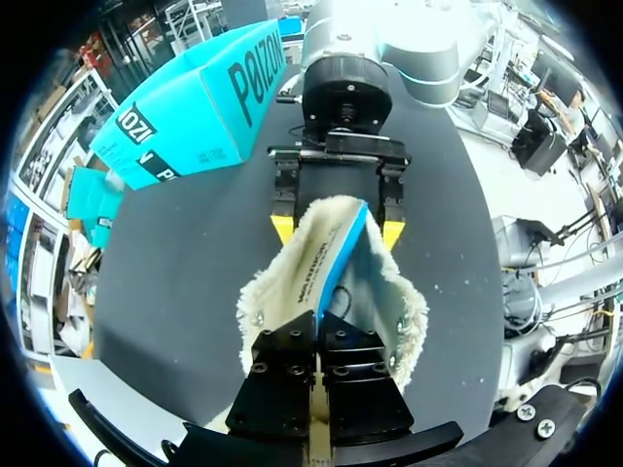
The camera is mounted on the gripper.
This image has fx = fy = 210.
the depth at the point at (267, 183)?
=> Maybe 24.9 centimetres.
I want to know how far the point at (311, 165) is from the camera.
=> Looks like 25.4 centimetres.
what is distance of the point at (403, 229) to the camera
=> Looks like 21.0 centimetres.
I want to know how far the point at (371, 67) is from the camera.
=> The depth is 12.2 centimetres.
